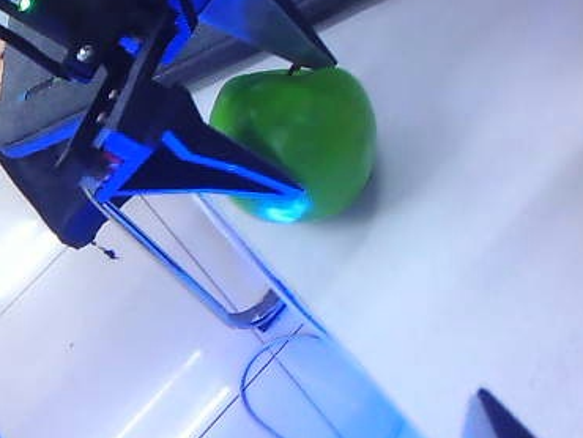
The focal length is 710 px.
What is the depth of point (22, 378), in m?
1.534
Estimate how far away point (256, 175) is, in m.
0.297
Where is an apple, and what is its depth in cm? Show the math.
Location: (308, 122)
Edges: (289, 71), (297, 219)
Span in pixels = √((297 − 289)² + (219 − 71)²) = 148 px
Physical span ≈ 6.9 cm
Distance from the camera = focal length × physical span ÷ span in pixels = 710 × 6.9 ÷ 148 = 33.1 cm
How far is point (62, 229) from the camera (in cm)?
94.4
